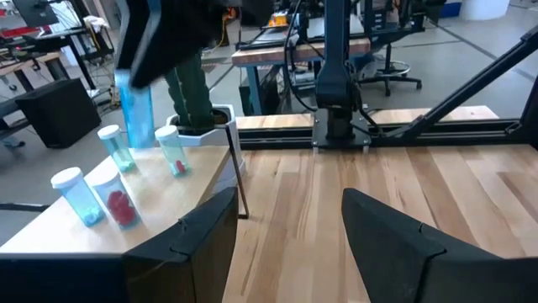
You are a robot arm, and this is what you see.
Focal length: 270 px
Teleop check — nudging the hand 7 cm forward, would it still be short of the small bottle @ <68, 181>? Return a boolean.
true

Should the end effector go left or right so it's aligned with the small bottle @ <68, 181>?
left

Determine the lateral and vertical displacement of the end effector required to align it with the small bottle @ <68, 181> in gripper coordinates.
20.8 cm left, 6.0 cm down

